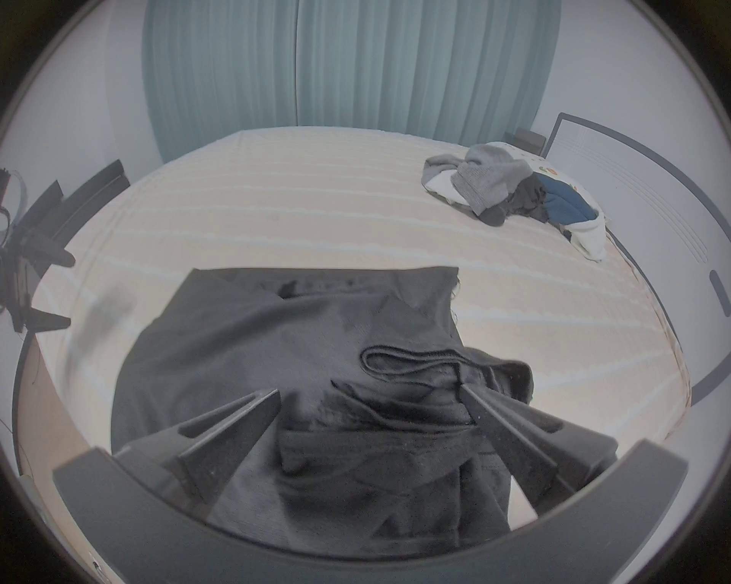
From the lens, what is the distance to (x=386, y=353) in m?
0.13

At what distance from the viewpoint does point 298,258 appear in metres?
0.21

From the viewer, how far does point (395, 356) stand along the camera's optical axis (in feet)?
0.42

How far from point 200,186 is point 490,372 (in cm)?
59.7

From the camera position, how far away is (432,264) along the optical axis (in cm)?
22.3

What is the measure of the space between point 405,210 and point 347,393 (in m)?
0.28

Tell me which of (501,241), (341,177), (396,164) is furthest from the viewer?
(396,164)

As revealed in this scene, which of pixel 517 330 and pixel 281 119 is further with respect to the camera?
pixel 281 119

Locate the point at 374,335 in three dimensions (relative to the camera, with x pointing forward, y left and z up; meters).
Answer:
(0.143, -0.007, -0.031)

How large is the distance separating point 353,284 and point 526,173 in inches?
16.48

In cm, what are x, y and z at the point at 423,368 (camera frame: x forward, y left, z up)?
(12.4, -3.9, -5.1)

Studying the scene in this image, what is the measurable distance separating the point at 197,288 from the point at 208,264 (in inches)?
1.89

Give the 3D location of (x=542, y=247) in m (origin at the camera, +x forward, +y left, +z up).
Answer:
(0.291, -0.336, 0.086)

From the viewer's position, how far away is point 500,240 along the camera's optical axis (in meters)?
0.28

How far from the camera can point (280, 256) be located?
21.0 centimetres

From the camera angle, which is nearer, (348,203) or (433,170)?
(348,203)

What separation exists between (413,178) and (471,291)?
0.32m

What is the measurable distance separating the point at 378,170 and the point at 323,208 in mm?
218

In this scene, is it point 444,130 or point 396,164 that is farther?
point 444,130

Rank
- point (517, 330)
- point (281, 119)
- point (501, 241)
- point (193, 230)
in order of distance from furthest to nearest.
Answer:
point (281, 119) → point (501, 241) → point (193, 230) → point (517, 330)

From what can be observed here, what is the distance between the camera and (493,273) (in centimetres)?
22.5

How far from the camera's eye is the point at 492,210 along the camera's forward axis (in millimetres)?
289

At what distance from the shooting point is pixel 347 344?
13.5 centimetres
